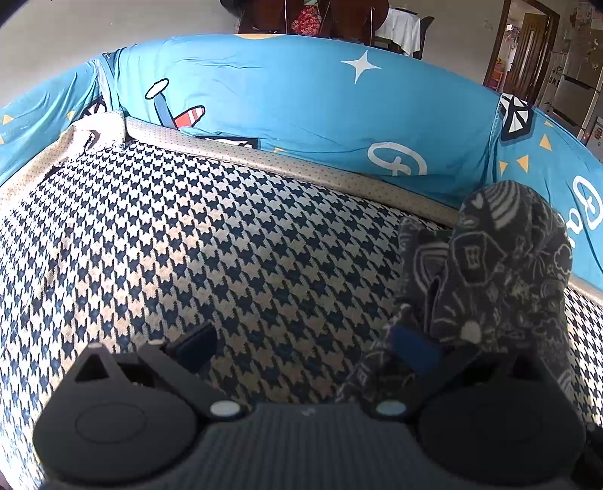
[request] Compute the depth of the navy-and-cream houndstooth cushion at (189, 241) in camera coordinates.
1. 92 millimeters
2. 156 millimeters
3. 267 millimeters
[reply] 3.
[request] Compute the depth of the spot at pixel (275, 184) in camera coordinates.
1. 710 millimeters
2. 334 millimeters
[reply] 2.
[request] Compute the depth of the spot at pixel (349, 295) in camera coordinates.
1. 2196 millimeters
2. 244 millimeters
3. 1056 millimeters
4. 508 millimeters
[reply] 2.
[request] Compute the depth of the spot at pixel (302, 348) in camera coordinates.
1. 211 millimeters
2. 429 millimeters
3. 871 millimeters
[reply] 1.
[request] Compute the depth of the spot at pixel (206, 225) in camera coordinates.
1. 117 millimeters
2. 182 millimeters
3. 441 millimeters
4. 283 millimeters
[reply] 4.
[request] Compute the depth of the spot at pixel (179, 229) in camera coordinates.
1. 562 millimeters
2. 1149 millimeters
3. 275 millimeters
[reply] 3.
